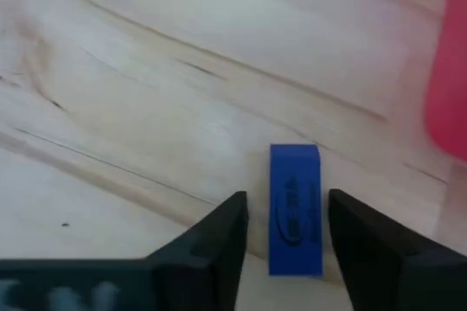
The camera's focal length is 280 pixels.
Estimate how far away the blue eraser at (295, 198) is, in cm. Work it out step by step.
Real size ≈ 4.8 cm
Edge pixels: (295, 144), (295, 275)
Size in pixels = 275 - 144 = 131 px
Depth = focal length · real size / size in pixels = 280 · 4.8 / 131 = 10.3 cm
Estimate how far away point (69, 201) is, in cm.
11.1
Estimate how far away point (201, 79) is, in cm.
12.1
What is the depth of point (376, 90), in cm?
12.0
